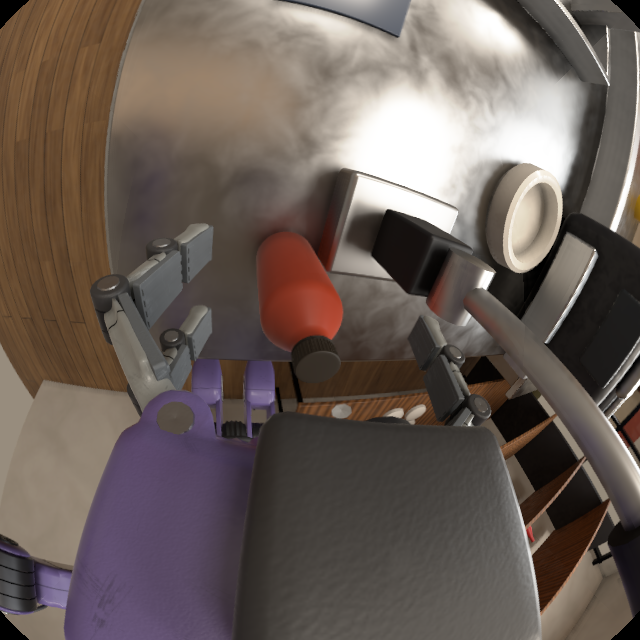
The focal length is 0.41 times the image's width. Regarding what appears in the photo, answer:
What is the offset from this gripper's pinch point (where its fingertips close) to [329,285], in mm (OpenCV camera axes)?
(11, -24, 92)

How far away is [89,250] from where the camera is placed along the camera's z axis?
0.997 metres

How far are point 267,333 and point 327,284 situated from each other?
74 millimetres

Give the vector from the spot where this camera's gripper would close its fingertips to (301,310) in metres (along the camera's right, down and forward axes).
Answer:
(-0.014, 0.001, 0.068)

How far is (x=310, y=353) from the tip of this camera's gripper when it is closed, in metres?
0.052

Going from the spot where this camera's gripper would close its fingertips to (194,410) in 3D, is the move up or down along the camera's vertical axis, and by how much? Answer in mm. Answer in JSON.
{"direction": "down", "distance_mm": 26}

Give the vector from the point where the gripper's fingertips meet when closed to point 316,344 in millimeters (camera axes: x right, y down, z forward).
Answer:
(-1, 28, 47)

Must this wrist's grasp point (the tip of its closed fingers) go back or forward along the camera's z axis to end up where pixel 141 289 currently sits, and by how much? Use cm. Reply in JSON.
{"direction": "back", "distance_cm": 8.1}

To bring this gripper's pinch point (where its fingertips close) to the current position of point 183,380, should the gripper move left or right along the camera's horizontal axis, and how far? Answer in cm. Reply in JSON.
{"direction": "left", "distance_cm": 7.2}

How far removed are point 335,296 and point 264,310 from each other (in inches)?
2.66

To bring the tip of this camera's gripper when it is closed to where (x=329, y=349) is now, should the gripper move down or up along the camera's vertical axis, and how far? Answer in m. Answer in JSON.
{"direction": "down", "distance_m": 0.032}

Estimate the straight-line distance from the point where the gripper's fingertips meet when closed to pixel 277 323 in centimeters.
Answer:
8.4

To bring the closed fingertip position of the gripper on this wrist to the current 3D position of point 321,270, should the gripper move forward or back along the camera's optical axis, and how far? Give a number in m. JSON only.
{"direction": "forward", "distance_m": 0.117}

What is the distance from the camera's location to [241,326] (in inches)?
16.93

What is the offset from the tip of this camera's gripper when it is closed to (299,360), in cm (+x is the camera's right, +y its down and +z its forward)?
(-1.3, 3.9, 4.2)

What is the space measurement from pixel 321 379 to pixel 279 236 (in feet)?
0.673

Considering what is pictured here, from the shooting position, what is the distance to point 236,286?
0.383 metres

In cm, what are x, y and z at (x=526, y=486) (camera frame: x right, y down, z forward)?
(205.9, 166.1, 163.4)

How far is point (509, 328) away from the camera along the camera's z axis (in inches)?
6.46

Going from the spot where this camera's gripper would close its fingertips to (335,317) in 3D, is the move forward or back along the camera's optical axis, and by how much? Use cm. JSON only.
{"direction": "forward", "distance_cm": 8.7}
